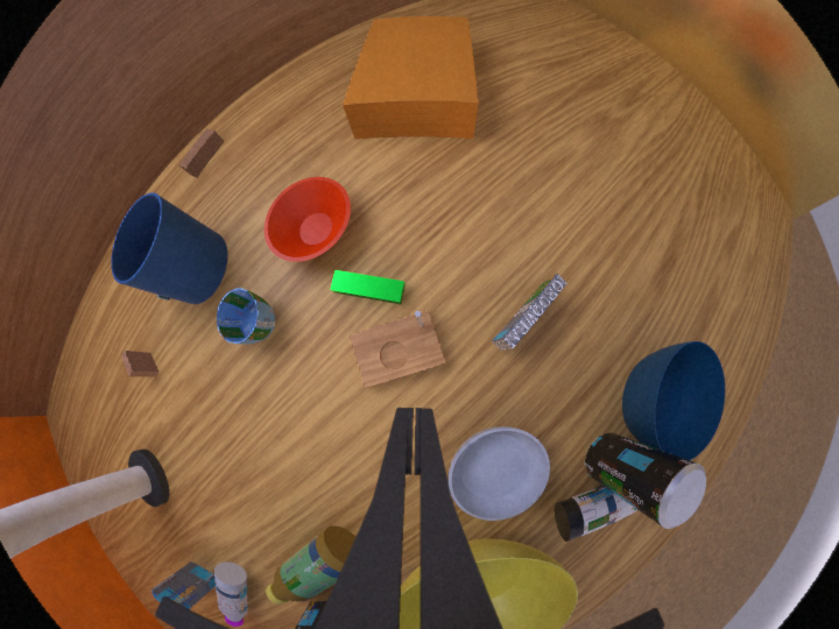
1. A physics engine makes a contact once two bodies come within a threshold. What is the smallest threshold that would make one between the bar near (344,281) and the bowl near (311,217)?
22 mm.
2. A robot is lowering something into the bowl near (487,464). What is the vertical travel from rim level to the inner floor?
25 mm.
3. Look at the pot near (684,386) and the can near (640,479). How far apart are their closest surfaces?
4 mm.
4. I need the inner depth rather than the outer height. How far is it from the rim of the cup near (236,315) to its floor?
39 mm.
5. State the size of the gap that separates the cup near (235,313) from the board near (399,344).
86 mm.
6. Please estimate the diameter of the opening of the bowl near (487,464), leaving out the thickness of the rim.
87 mm.
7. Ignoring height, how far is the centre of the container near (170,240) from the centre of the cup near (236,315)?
130 mm.
